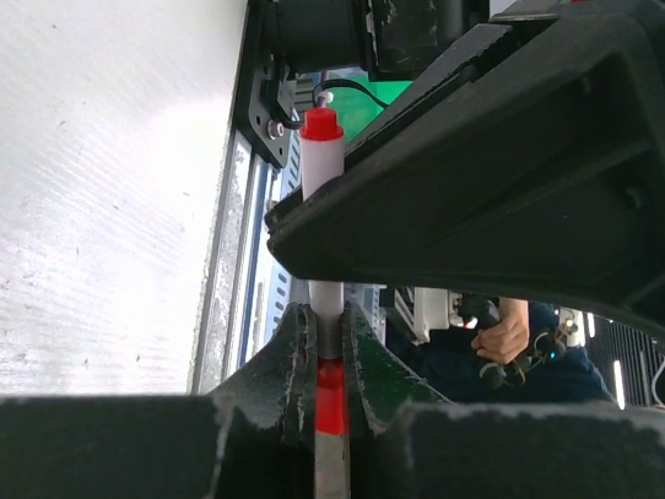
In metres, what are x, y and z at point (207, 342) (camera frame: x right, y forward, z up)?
(-0.068, 0.263, -0.051)

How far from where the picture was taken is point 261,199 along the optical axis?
13.07 inches

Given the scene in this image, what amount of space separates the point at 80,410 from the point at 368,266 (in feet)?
0.27

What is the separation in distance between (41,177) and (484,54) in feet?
0.46

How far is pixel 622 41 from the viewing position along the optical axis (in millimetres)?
81

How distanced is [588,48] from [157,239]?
18.4cm

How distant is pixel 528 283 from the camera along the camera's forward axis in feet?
0.37

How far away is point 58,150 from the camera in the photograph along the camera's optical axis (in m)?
0.16

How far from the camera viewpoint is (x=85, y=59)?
0.579ft

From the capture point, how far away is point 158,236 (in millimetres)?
217

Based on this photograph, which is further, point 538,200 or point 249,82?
point 249,82

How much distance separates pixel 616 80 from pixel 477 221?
36 mm

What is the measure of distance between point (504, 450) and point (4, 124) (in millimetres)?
167

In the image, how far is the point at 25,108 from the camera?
152 mm

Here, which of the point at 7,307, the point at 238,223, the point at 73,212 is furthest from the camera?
the point at 238,223

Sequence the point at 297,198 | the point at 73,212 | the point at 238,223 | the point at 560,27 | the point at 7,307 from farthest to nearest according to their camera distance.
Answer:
1. the point at 238,223
2. the point at 73,212
3. the point at 7,307
4. the point at 297,198
5. the point at 560,27

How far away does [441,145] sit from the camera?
0.10 meters

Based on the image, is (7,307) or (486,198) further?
(7,307)

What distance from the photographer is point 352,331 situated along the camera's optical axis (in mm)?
112

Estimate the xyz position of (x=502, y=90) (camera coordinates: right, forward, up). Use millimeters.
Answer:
(32, 90, 30)

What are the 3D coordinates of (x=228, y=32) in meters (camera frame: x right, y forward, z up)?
(-0.062, 0.286, 0.129)

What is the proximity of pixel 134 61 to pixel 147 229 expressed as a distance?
0.07 meters

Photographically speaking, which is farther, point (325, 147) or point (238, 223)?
point (238, 223)
